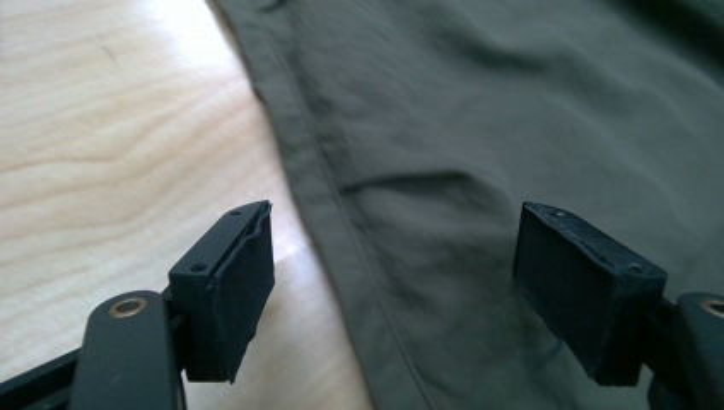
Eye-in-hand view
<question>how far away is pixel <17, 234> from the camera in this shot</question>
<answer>The camera is 11.3 centimetres from pixel <17, 234>.</answer>
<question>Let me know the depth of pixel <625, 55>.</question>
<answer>18.4 centimetres, roughly.</answer>
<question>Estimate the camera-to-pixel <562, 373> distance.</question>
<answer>It's 9.4 centimetres away.</answer>
